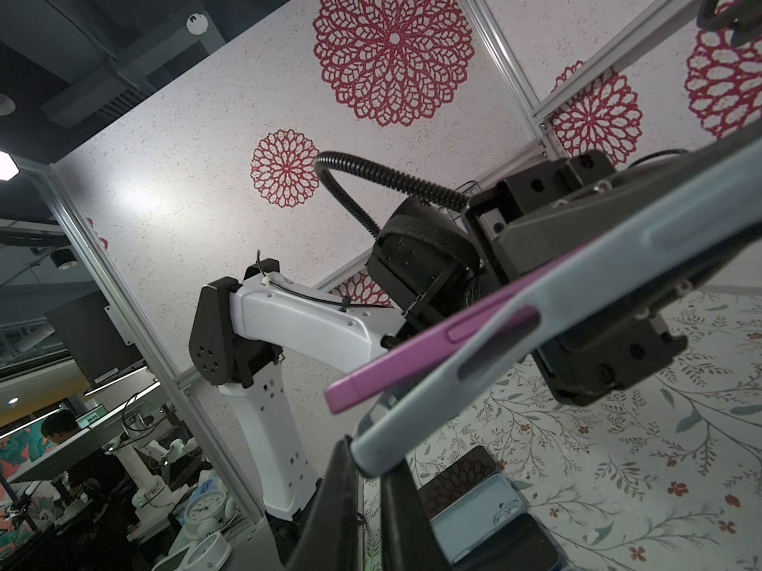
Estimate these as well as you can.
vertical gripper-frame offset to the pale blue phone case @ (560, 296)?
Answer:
5.2 centimeters up.
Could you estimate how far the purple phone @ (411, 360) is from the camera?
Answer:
8.0 centimeters.
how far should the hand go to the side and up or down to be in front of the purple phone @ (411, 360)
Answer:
1.1 centimeters right, then 3.4 centimeters up.
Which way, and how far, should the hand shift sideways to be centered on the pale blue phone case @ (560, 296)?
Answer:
4.3 centimeters right.
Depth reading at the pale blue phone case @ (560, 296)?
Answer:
7.0 centimeters.
